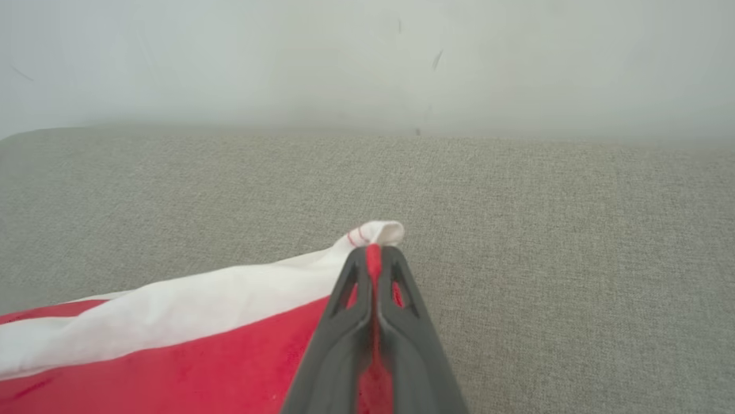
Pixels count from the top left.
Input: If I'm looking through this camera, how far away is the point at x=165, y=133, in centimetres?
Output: 40
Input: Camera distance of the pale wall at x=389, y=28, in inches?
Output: 14
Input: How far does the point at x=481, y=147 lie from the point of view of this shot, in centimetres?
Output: 30
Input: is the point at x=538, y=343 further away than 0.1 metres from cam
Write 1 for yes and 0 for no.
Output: 1
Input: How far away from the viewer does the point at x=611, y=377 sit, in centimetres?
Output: 17
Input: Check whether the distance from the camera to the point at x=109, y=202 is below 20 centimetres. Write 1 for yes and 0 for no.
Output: 0
